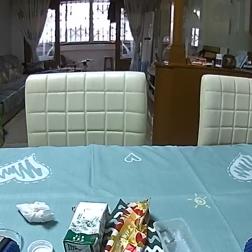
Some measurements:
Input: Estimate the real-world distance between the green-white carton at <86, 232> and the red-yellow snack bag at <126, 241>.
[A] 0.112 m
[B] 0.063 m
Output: B
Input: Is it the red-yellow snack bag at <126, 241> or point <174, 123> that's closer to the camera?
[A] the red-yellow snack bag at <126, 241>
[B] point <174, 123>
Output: A
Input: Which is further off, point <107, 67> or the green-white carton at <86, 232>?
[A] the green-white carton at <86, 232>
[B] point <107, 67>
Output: B
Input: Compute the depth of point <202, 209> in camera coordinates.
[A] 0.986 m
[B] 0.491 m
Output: B
